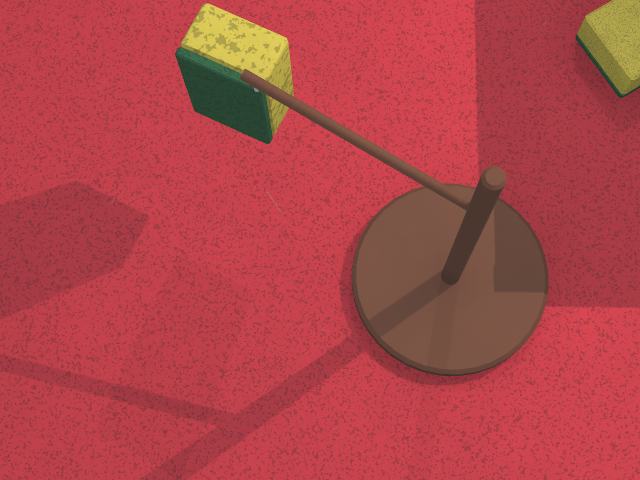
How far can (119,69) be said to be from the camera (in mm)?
828

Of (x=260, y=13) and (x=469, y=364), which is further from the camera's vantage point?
(x=260, y=13)

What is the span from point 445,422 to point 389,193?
0.172 meters

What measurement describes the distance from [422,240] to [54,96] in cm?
30.0

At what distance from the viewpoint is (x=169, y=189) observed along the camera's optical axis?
802 mm

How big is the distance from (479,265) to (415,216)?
0.058m

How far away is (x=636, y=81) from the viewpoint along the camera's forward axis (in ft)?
2.601

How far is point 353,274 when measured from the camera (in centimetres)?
77.1

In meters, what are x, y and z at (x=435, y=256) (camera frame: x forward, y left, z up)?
(0.772, -0.082, -0.012)

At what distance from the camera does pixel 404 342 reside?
29.74 inches

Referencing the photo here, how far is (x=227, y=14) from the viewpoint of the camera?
621mm

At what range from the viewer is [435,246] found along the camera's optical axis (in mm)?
774

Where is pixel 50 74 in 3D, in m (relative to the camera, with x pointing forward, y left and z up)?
(0.828, 0.206, 0.127)

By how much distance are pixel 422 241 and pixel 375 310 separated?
61 millimetres

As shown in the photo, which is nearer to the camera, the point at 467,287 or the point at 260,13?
the point at 467,287

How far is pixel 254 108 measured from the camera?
637 mm

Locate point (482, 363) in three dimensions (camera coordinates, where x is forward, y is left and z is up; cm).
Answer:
(75.1, -11.3, -8.6)

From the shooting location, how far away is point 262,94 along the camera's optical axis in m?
0.615

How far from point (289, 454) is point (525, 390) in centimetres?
17.1

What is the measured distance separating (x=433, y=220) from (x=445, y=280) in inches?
1.84

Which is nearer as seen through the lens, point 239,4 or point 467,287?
point 467,287
